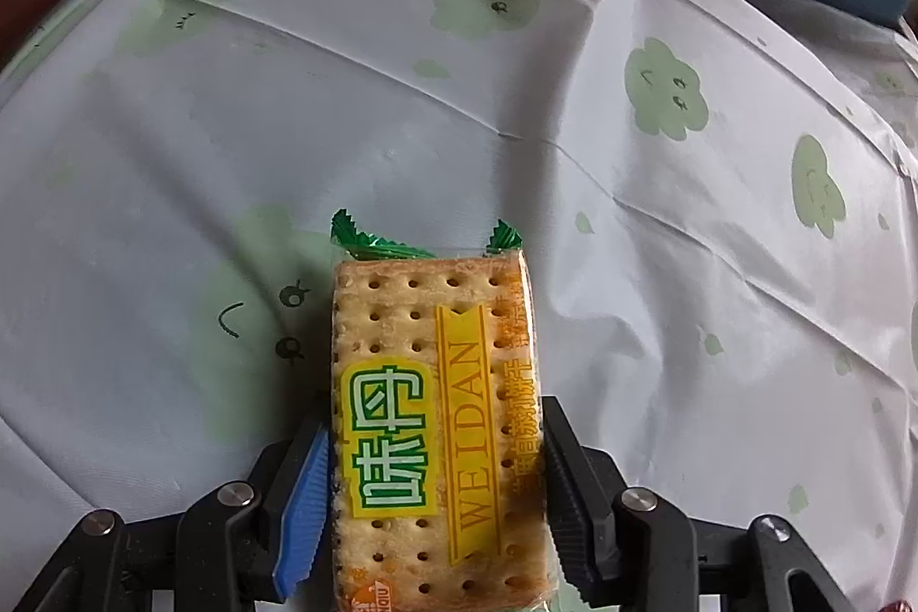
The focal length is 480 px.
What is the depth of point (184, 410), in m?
0.16
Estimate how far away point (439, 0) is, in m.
0.27
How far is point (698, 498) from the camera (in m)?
0.18
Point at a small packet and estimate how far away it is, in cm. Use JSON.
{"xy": [440, 540], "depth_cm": 10.1}
